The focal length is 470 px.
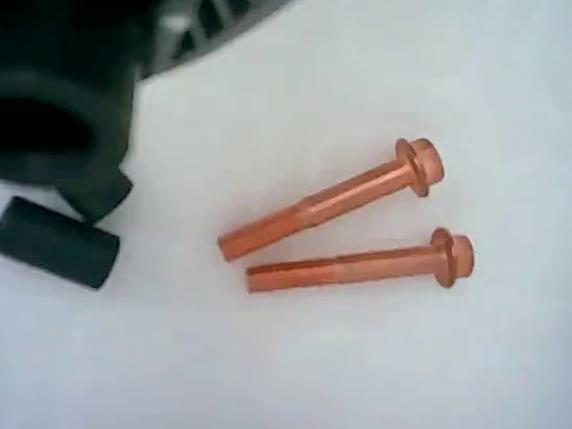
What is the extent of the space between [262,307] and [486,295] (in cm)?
14.2

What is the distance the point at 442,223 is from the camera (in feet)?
1.037

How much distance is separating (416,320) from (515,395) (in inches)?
2.68

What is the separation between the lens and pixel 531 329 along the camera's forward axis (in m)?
0.300

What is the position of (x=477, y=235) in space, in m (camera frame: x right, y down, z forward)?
(0.123, 0.013, 0.315)

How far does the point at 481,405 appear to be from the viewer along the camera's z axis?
11.54 inches

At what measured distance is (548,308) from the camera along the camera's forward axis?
302 mm

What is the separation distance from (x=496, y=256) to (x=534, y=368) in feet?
0.228

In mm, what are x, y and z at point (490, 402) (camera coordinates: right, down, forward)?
(121, 112, 293)

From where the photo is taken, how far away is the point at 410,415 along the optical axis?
295 mm

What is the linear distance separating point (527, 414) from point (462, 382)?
0.039 metres

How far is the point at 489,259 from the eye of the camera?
311 millimetres

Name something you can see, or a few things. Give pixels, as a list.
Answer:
- held sleeve (32, 118)

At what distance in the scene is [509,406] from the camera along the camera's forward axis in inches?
11.48

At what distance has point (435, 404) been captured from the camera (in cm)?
29.5
